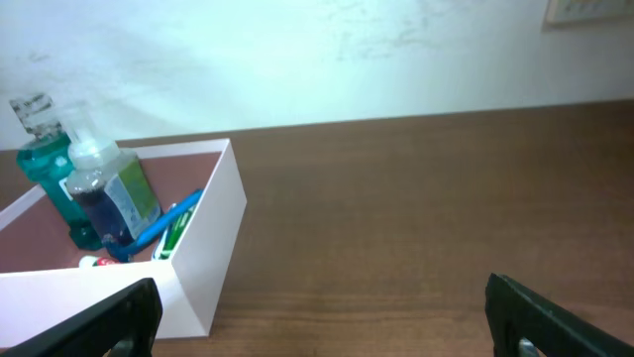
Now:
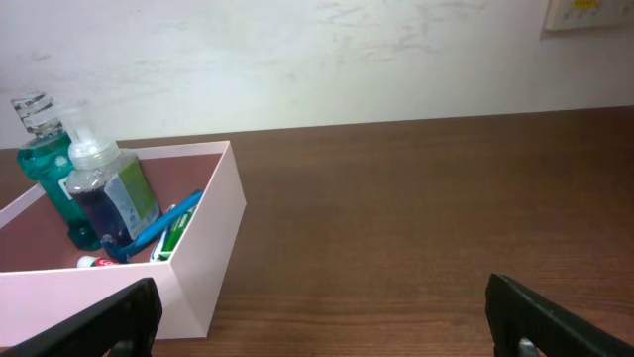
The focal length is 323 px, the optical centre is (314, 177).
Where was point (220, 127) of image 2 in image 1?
[220, 125]
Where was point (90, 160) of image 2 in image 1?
[90, 160]
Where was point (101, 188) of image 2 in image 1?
[101, 188]
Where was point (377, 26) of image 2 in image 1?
[377, 21]
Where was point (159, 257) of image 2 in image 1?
[161, 256]
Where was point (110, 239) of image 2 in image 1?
[111, 239]
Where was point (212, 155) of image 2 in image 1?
[212, 153]
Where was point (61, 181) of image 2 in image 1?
[62, 182]
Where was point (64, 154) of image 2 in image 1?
[64, 154]
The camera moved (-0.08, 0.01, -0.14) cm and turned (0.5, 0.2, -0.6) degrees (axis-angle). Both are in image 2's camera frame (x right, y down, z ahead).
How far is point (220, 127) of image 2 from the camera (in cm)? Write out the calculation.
Same point in image 1: (220, 125)
Lens distortion: small
With the camera's turn undone = (220, 125) rotated by (-0.5, -0.2, 0.6) degrees = (219, 127)
Disparity in x = 219 - 220 = -1 px, too small to triangulate
Estimated depth ~ 64.4 cm
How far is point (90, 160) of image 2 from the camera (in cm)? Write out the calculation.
Same point in image 1: (90, 160)
Lens distortion: small
With the camera's turn undone = (90, 160) rotated by (-0.5, -0.2, 0.6) degrees = (89, 160)
Disparity in x = 89 - 90 = -1 px, too small to triangulate
Estimated depth ~ 31.0 cm
